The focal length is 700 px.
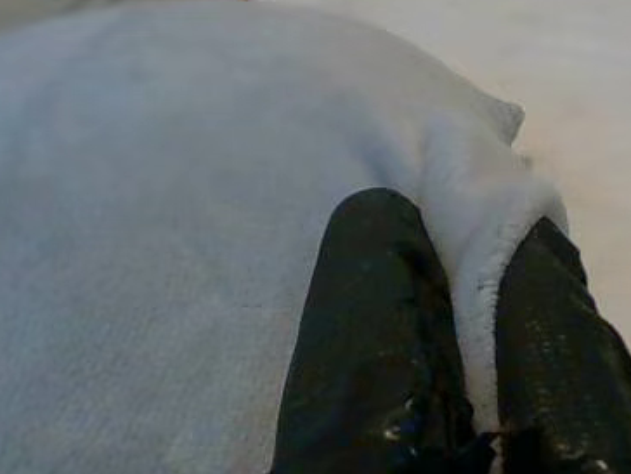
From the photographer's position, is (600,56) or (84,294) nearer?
(84,294)

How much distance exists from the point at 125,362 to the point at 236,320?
1.5 centimetres

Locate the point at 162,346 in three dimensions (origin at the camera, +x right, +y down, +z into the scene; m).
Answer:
(-0.021, 0.015, 0.102)

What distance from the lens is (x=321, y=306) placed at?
7.2 centimetres

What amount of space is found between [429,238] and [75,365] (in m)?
0.05

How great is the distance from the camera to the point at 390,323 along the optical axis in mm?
67

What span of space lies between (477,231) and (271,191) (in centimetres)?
5.1

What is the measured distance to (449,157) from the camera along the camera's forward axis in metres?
0.10

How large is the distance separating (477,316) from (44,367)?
64 mm

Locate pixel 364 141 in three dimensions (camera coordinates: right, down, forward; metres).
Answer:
(0.008, -0.015, 0.114)

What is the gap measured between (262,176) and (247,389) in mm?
43

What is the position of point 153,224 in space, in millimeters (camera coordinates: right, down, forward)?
(-27, -2, 120)

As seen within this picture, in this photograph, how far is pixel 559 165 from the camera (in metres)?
0.40

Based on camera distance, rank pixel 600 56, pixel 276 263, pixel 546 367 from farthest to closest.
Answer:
pixel 600 56 > pixel 276 263 > pixel 546 367

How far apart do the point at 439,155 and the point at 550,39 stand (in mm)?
470

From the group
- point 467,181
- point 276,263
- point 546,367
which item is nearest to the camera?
point 546,367

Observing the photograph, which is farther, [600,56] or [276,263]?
[600,56]

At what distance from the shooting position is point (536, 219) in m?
0.08

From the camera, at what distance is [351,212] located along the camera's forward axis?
0.09 meters

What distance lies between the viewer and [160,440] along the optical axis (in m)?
0.09

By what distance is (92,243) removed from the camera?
0.387 feet

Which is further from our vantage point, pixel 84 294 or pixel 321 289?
pixel 84 294

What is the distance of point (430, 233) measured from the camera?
3.26 inches
